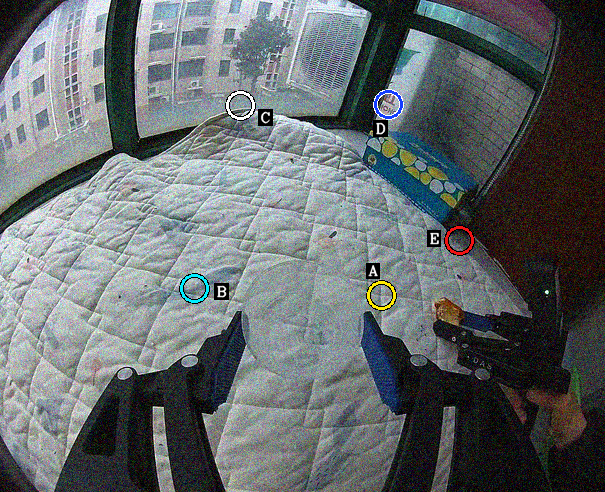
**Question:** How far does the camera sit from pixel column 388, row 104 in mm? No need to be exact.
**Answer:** 730

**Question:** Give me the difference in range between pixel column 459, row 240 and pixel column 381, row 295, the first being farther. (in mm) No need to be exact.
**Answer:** 122

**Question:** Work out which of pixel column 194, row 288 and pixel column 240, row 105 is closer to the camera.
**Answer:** pixel column 194, row 288

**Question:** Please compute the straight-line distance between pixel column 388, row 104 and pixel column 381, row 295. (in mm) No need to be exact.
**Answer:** 844

